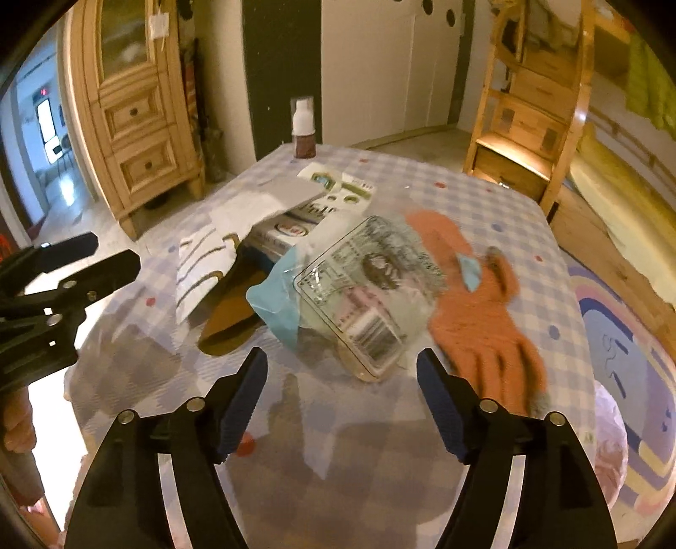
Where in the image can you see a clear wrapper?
(359, 292)

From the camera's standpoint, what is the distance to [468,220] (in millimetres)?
255

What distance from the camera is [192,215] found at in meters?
0.259

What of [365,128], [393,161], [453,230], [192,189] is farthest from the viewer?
[365,128]

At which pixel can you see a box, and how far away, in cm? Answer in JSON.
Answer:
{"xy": [287, 237], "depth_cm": 15.3}

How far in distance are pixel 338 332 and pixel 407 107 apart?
73.26 inches

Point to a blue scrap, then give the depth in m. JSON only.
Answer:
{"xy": [275, 304], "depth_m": 0.127}

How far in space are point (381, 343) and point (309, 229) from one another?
8.2cm

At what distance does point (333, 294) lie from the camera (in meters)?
0.141

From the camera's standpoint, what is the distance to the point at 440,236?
0.197m

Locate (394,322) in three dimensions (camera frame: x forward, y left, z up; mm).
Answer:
(149, -31, -20)

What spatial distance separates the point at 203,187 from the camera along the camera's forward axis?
1.051 m

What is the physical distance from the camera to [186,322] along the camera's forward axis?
0.167 metres

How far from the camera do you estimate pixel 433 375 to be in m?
0.094

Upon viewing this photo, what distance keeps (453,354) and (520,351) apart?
5.0 cm

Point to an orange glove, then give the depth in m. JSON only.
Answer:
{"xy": [478, 296], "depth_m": 0.172}

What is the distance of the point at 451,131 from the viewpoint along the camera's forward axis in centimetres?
195.4

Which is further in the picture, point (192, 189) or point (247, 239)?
point (192, 189)

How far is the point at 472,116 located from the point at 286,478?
9.346ft

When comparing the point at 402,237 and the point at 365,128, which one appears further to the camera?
the point at 365,128

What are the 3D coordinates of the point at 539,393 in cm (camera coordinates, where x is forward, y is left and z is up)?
(11.7, -12.3, -6.5)
